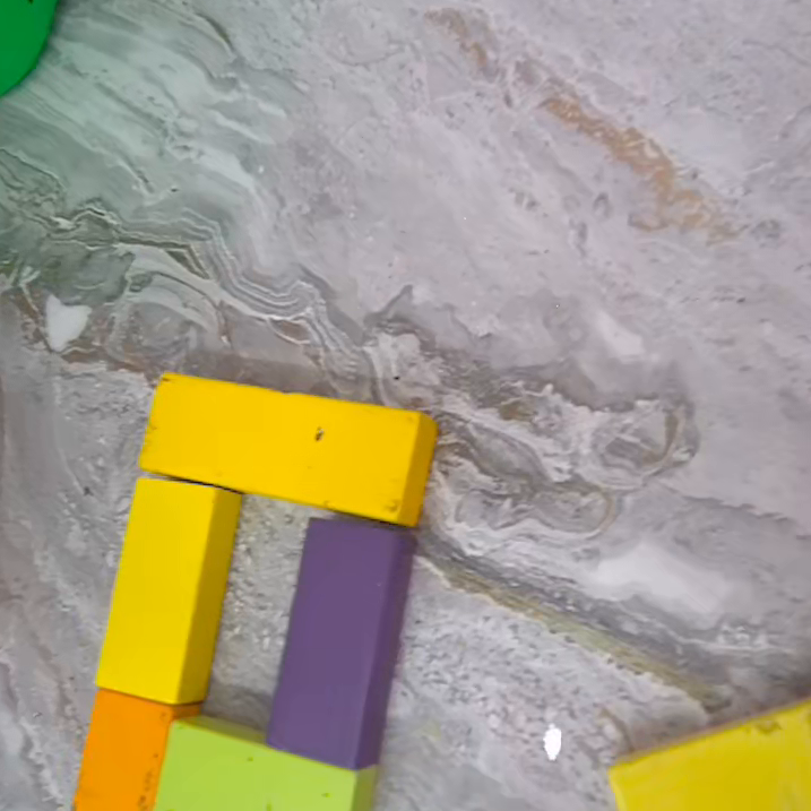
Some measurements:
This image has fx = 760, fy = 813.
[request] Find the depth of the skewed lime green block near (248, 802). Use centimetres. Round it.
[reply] 18
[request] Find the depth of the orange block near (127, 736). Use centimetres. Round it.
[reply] 19
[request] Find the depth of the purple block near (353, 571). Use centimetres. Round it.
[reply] 17
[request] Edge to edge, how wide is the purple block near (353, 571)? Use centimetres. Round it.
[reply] 3
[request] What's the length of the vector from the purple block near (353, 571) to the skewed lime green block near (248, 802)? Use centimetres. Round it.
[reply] 6
